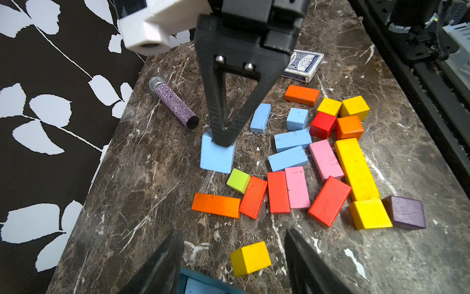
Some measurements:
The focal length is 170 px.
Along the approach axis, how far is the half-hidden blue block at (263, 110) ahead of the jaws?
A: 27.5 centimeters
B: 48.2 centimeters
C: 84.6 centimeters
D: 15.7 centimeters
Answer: A
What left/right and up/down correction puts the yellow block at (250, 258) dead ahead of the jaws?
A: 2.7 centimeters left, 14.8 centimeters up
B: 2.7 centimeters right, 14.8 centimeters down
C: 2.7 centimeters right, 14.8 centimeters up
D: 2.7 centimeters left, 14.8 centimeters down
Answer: B
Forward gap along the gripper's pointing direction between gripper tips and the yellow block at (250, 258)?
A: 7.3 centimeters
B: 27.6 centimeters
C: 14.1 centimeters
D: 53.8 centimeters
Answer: A
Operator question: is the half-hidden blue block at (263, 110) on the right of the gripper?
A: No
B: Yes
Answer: B
